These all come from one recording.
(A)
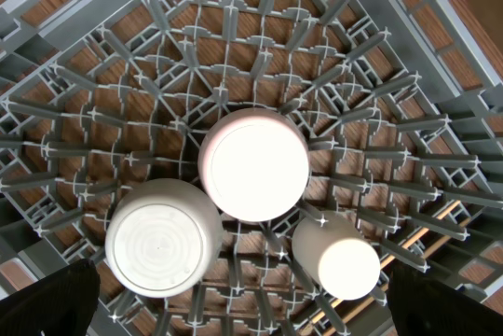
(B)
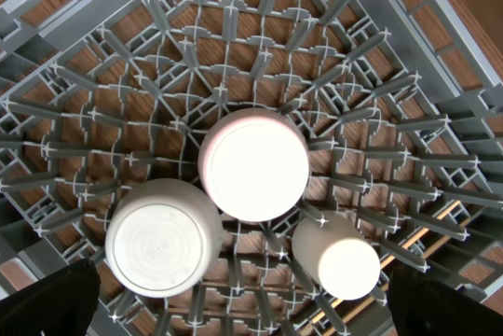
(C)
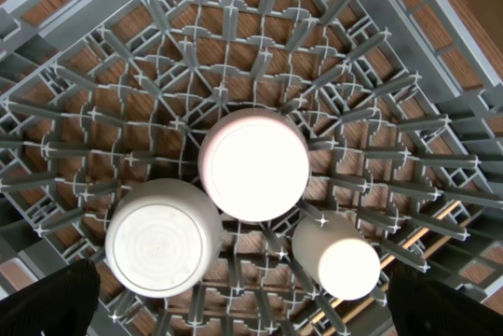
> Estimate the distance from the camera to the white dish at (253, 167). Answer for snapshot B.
27.7 cm
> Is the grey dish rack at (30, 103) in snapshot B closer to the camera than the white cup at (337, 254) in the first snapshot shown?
no
